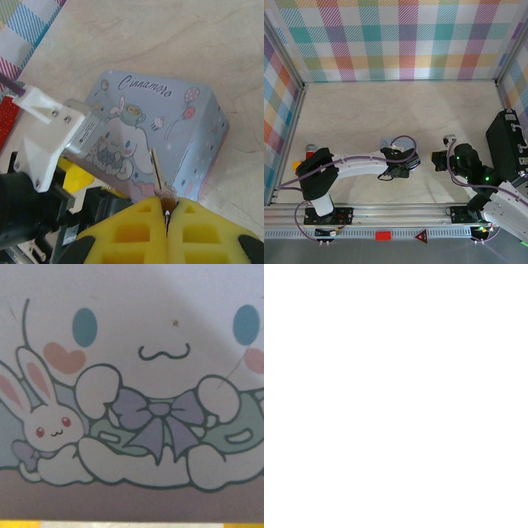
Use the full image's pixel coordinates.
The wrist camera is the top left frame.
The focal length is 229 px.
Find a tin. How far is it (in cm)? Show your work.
Pixel: (152, 118)
Edges: (121, 192), (173, 79)
Apparent span = √((173 - 121)² + (192 - 79)²) = 124 px
Real span ≈ 11.8 cm
Distance = focal length · real span / apparent span = 229 · 11.8 / 124 = 21.8 cm
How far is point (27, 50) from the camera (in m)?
0.693
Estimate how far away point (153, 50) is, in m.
0.402
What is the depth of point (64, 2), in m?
0.759
